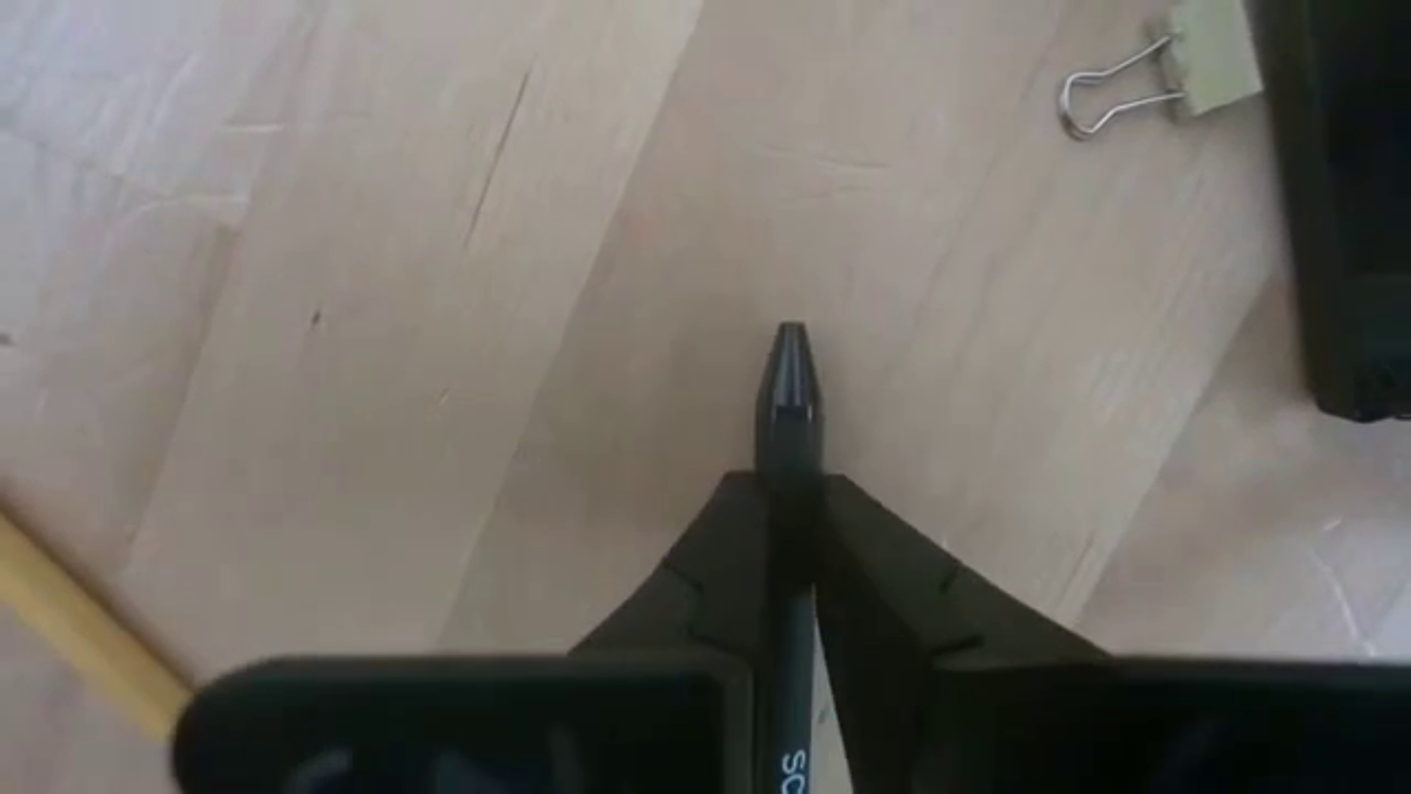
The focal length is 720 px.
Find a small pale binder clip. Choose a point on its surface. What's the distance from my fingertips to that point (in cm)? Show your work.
Where the fingertips would meet: at (773, 516), depth ≈ 10.9 cm
Small pale binder clip: at (1202, 43), depth ≈ 8.7 cm
Ahead = object depth − fingertip depth = 8.7 − 10.9 = -2.2 cm
Right of the fingertips ≈ 5.0 cm
Down from the fingertips ≈ -6.1 cm
Total distance = √(ahead² + right² + down²) = √((-2.2)² + 5.0² + (-6.1)²) = 8.2 cm
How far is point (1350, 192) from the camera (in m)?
0.09
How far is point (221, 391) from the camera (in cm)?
9.0
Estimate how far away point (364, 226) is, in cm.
8.6
